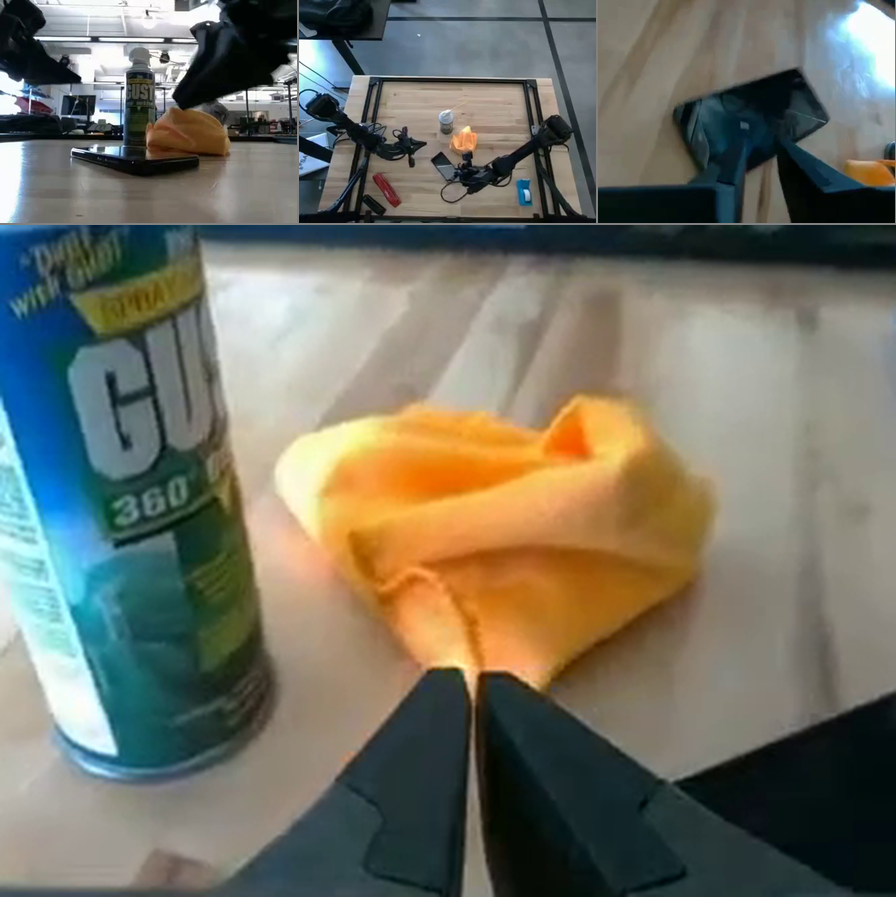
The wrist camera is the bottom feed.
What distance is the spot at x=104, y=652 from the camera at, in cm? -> 21.4 cm.
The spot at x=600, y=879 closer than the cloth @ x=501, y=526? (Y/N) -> Y.
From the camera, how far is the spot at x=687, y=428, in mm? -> 414 mm.
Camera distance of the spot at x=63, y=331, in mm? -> 167 mm.
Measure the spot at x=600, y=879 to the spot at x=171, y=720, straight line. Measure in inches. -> 7.5 in.
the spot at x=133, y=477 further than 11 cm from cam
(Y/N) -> Y.
